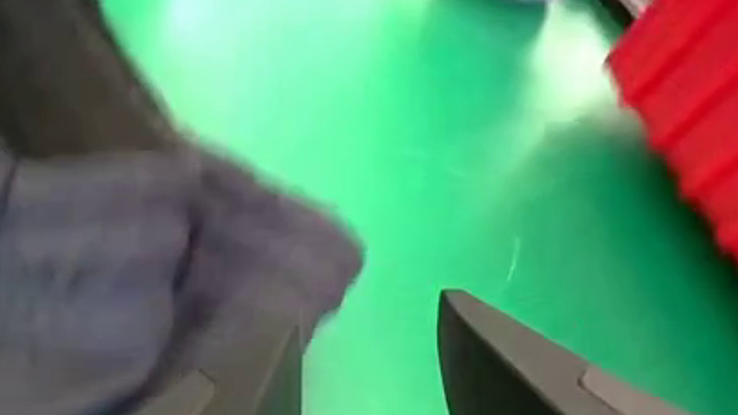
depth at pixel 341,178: 27cm
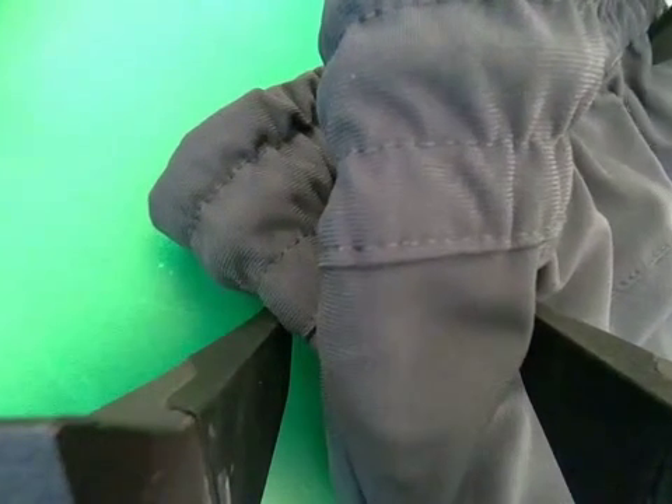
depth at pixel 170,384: 7cm
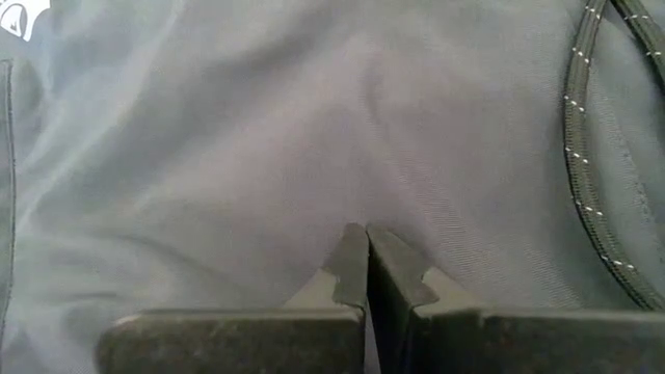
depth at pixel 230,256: 12cm
